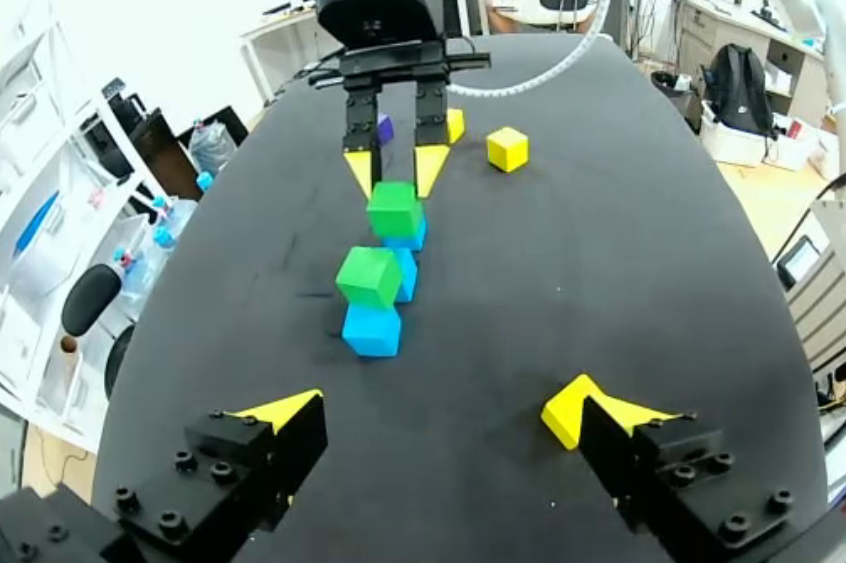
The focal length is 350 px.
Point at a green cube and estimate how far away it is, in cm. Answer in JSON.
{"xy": [370, 276], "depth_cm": 21.3}
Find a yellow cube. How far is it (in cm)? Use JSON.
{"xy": [508, 147], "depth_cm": 32.1}
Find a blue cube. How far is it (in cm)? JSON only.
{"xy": [374, 328], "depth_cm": 22.3}
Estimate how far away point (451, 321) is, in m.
0.253
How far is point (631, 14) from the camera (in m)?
1.846
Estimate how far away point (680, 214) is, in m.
0.283
